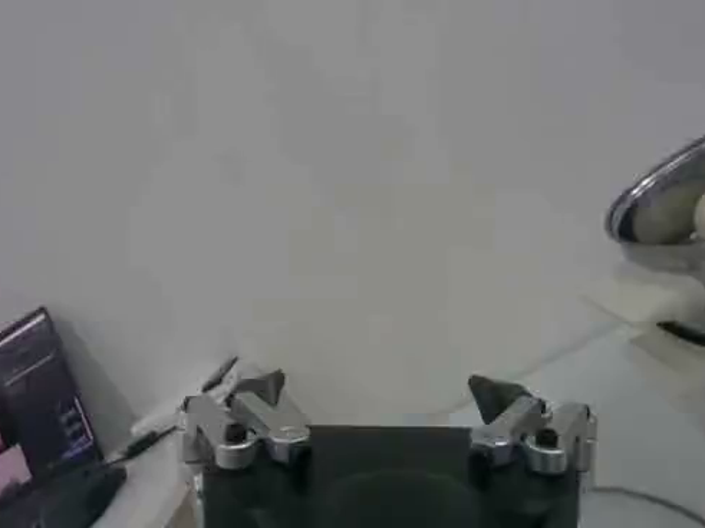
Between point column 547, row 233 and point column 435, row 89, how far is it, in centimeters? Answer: around 24.2 centimeters
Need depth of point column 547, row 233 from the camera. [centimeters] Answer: around 63.6 centimeters
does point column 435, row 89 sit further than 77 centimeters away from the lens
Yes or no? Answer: no
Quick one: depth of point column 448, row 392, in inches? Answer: around 27.8 inches
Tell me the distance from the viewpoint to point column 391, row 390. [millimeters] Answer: around 716 millimeters
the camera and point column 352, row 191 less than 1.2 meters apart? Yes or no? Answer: yes
